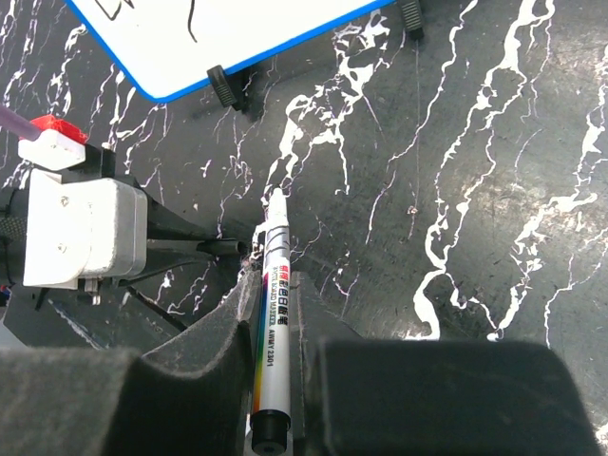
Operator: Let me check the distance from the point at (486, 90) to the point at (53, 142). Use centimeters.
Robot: around 24.7 centimeters
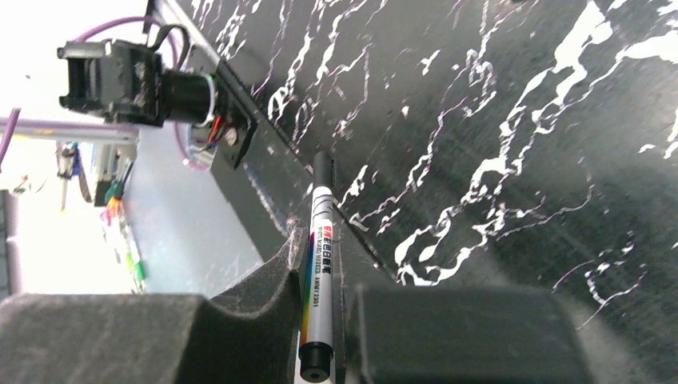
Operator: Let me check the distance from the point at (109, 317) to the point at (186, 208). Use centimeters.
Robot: around 54.2 centimeters
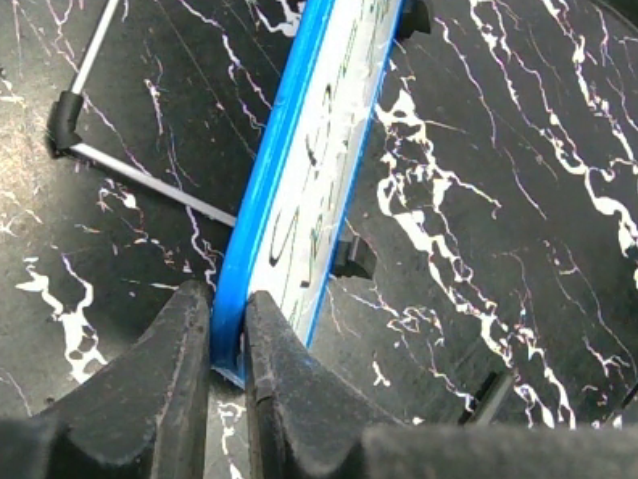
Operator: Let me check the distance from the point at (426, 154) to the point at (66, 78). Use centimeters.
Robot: around 20.8 centimeters
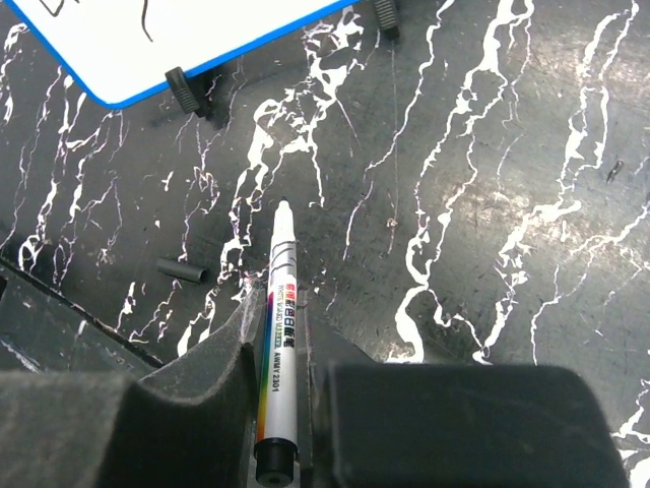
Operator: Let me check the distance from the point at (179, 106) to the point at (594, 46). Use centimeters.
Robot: around 28.3 centimeters
